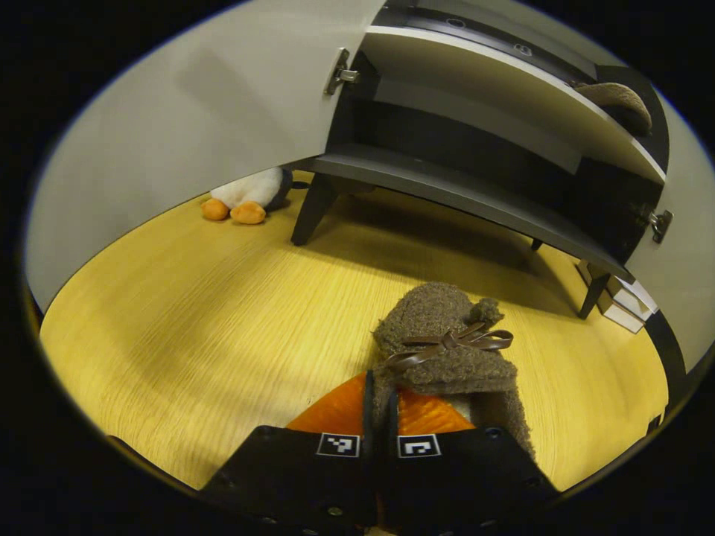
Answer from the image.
<question>Please give distance of the pale wood-grain floor located at [212, 320] from the spot at [401, 393]. Roughly is fine.</question>
<answer>17 cm</answer>
<question>For this image, determine the depth of the white plush toy located at [253, 195]. Roughly is fine.</question>
<answer>30 cm</answer>
<question>In terms of distance from the camera, by what margin does the shoe cabinet located at [465, 149] exceed the pale wood-grain floor located at [212, 320]? Roughly is fine.</question>
<answer>20 cm</answer>
<question>ok so the spot at [380, 164] and the spot at [287, 319], which one is further away from the camera in this shot</question>
<answer>The spot at [380, 164]</answer>
<question>Find the distance between the spot at [412, 99] and the camera. Roughly is fine.</question>
<answer>34 cm</answer>
